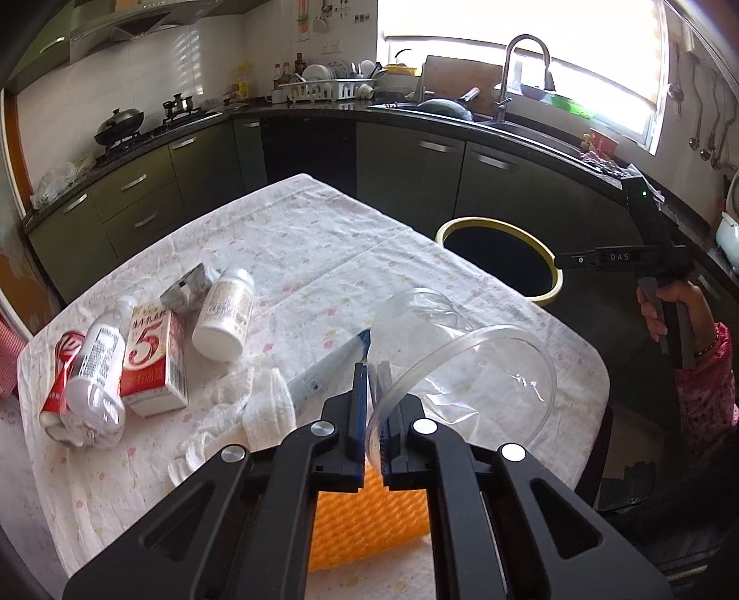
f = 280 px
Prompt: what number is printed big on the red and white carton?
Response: 5

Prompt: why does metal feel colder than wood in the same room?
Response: metal conducts heat away from your skin faster than wood does.

Prompt: Checking: how far is the spot at 157,405 from my camera right now? In m, please. Number only.
Response: 0.177

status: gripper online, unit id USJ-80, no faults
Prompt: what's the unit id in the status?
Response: USJ-80

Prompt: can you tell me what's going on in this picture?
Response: a black gripper is at a clear plastic cup on a table scattered with empty containers and other bits, in a kitchen where someone's hand holds another device off to the right.

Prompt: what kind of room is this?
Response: a kitchen

Prompt: Depth to the spot at 328,88, please. In m, please. Number only.
Response: 1.058

Prompt: Find the distance between the cloth-covered counter at 295,240 and the camera. In m, please. Number only.
Response: 0.363

